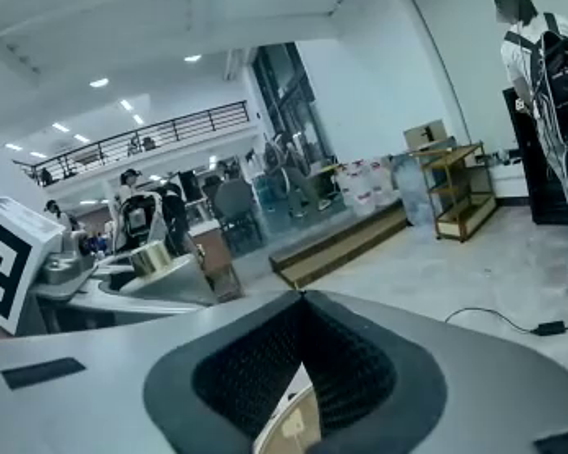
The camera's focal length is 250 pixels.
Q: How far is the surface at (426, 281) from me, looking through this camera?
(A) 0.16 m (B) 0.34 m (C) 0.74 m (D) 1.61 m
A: (D)
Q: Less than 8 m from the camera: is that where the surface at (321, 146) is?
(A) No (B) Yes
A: (B)
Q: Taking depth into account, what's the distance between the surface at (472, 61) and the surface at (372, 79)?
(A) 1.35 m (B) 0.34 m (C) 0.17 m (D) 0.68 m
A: (A)
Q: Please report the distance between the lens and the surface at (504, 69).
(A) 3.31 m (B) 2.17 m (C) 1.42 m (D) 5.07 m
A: (C)
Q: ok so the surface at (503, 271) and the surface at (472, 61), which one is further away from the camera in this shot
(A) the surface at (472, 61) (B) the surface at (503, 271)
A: (A)
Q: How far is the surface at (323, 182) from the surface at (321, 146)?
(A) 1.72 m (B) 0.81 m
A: (B)
